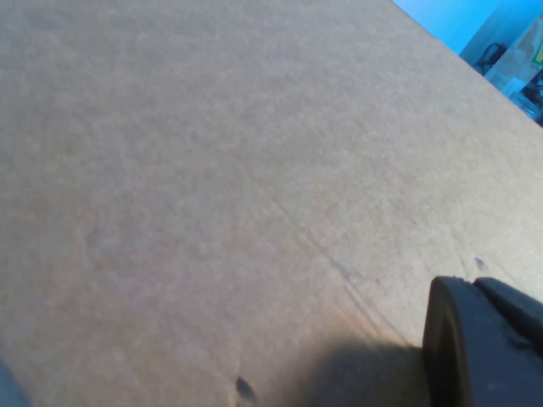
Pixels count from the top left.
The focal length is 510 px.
Q: How far away from the viewer does pixel (315, 131) sit? Answer in cm. Just the number.
A: 18.5
Q: How far away from the viewer does pixel (504, 246) sit? Answer in cm. Just the number.
A: 19.4
Q: How far away from the viewer does pixel (313, 116) sit? Answer in cm. Just the number.
A: 19.1
Q: How far away from the viewer does pixel (399, 154) sit? Answer in cm. Just the number.
A: 20.2
